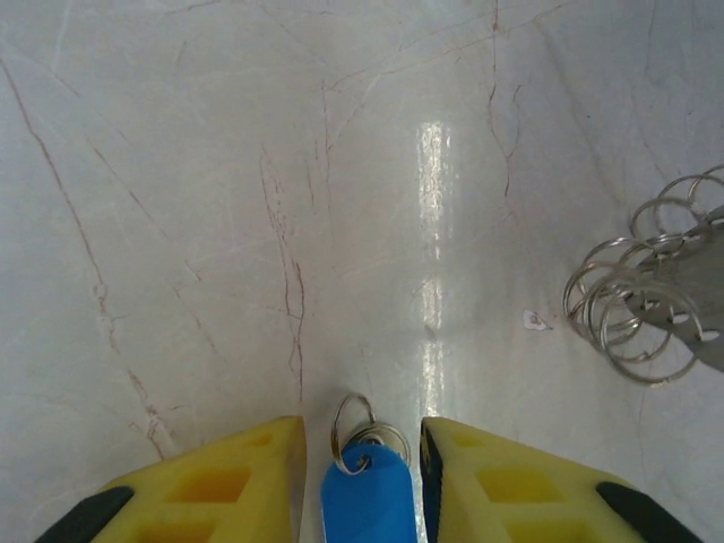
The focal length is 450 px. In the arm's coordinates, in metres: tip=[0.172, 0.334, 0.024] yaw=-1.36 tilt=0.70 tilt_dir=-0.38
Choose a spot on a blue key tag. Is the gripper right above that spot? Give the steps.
Blue key tag: pixel (369, 498)
Going straight down, the gripper lands at: (342, 428)
Gap right in the image: about 0.002 m
Gap up in the image: about -0.013 m
Image right, in the arm's axes = (cos(yaw), sin(yaw)) = (cos(-1.36), sin(-1.36)) = (0.209, -0.978)
Image up, in the arm's axes = (-sin(yaw), cos(yaw)) = (0.978, 0.209)
Move = gap right * image right + gap up * image up = 0.002 * (0.209, -0.978) + (-0.013) * (0.978, 0.209) = (-0.012, -0.005) m
New position = tip + move = (0.172, 0.334) + (-0.012, -0.005) = (0.160, 0.329) m
Length of the move = sqrt((-0.012)^2 + (-0.005)^2) = 0.013 m
Lined up (within 0.02 m)? 0.013 < 0.02, so yes
